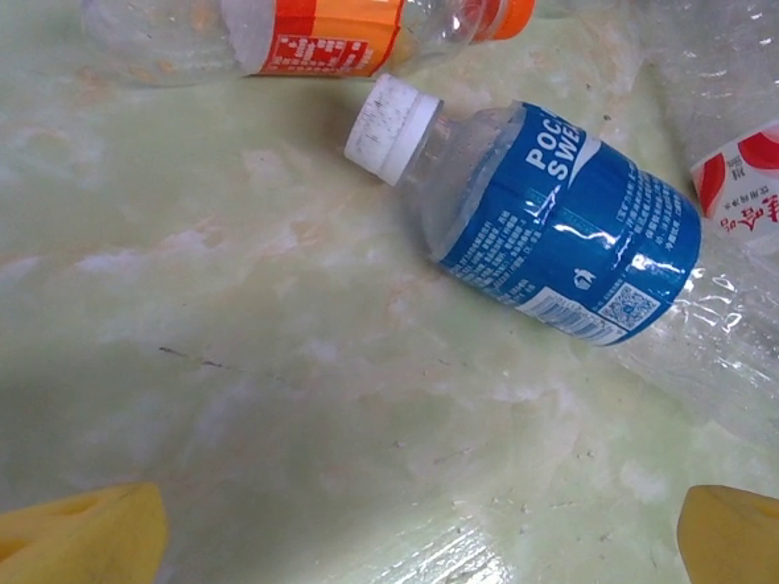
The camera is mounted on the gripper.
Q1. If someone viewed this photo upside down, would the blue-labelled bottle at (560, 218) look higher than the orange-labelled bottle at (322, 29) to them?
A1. yes

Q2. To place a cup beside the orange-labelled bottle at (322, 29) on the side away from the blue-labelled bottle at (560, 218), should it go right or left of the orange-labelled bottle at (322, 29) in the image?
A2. left

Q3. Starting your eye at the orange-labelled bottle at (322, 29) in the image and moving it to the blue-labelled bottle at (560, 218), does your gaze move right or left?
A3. right

